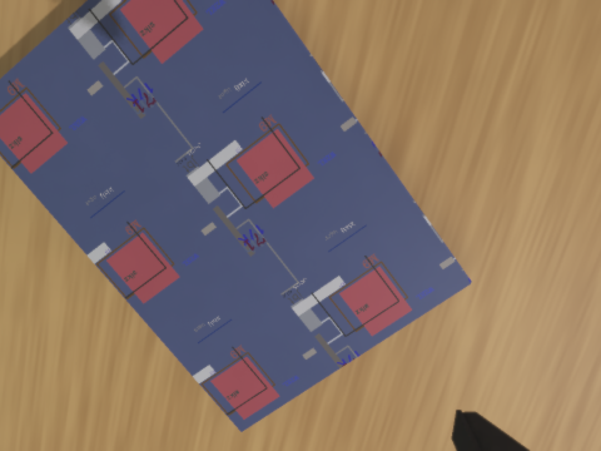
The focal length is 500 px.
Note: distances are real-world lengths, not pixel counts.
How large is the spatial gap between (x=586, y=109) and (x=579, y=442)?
171 mm

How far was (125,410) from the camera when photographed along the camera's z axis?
26.5cm

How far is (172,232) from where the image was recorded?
0.757 ft

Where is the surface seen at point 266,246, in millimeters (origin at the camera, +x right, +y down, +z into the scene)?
(-16, 10, 233)

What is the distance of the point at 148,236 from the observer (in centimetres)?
23.1

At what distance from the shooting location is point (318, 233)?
232 mm

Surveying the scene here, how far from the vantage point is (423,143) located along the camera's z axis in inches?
9.12

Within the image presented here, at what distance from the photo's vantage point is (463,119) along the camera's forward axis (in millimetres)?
229

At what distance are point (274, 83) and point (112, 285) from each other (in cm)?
12.7

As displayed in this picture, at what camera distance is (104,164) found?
0.223 metres

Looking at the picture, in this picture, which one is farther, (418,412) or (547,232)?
(418,412)

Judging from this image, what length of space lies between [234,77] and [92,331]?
0.147 m

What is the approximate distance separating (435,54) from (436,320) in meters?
0.126

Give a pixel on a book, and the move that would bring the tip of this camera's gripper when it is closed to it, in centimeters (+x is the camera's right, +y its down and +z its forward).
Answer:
(219, 191), offset (-2.1, -5.5, 12.7)

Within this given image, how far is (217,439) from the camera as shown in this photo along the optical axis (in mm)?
269

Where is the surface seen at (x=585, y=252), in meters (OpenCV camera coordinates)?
(0.135, 0.013, 0.245)

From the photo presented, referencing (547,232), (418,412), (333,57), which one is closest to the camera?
(333,57)

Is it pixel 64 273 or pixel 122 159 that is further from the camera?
pixel 64 273
